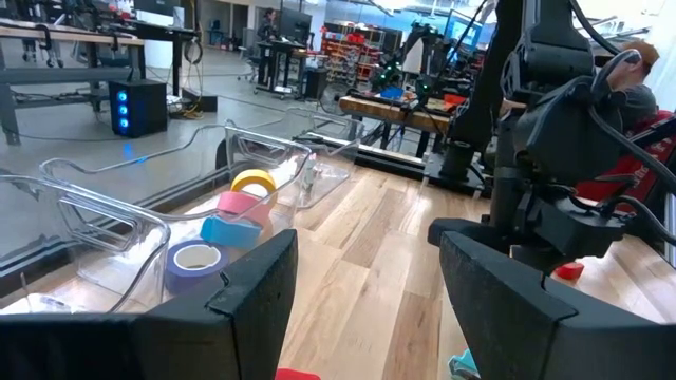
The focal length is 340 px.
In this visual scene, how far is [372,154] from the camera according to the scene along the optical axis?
824 millimetres

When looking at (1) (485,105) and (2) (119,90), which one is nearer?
(1) (485,105)

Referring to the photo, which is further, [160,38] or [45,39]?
[160,38]

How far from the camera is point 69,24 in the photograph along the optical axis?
335.3cm

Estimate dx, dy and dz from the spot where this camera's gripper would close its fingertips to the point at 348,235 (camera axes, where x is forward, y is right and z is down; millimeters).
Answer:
(372, 0, 41)

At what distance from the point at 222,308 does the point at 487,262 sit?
0.061 m

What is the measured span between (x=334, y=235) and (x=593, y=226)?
0.968 feet

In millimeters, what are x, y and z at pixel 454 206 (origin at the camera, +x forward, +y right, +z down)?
(651, 217, 26)

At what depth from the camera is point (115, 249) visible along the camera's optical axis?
346 mm

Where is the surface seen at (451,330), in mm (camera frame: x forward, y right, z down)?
(338, 110, 137)

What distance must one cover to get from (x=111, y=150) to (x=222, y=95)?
2.250m

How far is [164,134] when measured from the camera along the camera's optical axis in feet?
11.663

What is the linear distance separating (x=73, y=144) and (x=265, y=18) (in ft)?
9.834

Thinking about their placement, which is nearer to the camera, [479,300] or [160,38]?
[479,300]

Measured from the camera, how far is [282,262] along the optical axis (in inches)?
3.36

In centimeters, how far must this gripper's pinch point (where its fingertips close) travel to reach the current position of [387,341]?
23.8

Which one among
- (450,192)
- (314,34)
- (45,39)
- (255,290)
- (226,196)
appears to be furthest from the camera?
(314,34)

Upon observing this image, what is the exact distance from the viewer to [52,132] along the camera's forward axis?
3.078m

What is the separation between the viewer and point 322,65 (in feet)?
15.095

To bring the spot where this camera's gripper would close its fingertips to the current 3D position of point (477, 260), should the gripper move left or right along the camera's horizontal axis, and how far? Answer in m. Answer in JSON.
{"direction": "right", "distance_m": 0.024}

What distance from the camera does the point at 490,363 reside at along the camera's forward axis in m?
0.079

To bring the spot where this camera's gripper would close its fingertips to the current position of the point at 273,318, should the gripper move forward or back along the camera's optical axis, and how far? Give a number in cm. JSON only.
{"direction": "back", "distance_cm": 3.0}

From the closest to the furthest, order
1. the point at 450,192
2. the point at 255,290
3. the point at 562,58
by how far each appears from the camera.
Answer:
the point at 255,290 → the point at 562,58 → the point at 450,192

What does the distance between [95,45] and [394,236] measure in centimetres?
423.3

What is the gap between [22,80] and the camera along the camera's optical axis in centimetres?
282.9

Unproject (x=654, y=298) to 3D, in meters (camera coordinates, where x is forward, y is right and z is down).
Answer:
(0.462, 0.428, 0.144)

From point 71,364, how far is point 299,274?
35.6cm
